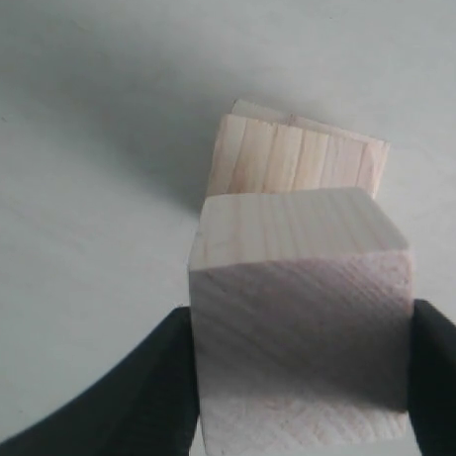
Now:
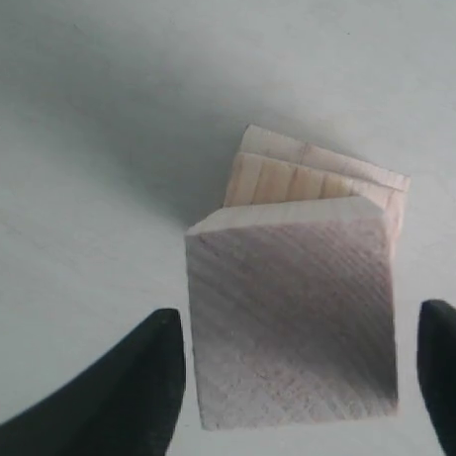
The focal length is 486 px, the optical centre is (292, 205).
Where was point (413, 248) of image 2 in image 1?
[403, 220]
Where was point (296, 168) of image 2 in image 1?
[277, 126]
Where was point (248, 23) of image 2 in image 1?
[237, 10]
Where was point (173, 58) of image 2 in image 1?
[166, 47]
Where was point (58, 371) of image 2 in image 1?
[68, 351]
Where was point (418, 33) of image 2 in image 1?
[399, 12]
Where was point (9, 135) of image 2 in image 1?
[14, 126]
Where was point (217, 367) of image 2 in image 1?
moved
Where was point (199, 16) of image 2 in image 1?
[189, 6]
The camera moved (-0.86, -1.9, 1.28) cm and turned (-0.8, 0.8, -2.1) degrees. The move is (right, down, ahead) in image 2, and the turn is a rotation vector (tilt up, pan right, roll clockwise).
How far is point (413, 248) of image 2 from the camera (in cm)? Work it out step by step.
In image 1: (403, 220)
Lens distortion: small
With the camera's turn undone = (403, 220) rotated by (0.8, -0.8, 2.1) degrees = (395, 217)
Parallax in y = 217 - 248 = -31 px
Pixels from centre = 217 - 205 = 12 px
Depth = (focal length × move down - pixels from centre × move ahead) / parallax = (486 × (-1.9) - 12 × 1.28) / (-31) = (-923.4 - 15.36) / (-31) = -938.76 / (-31) = 30.3 cm
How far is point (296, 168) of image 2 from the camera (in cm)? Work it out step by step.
In image 1: (277, 126)
Lens distortion: small
With the camera's turn undone = (277, 126) rotated by (0.8, -0.8, 2.1) degrees = (273, 118)
Parallax in y = 118 - 168 = -50 px
Pixels from centre = 118 - 205 = -87 px
Depth = (focal length × move down - pixels from centre × move ahead) / parallax = (486 × (-1.9) - (-87) × 1.28) / (-50) = (-923.4 - (-111.36)) / (-50) = -812.04 / (-50) = 16.2 cm
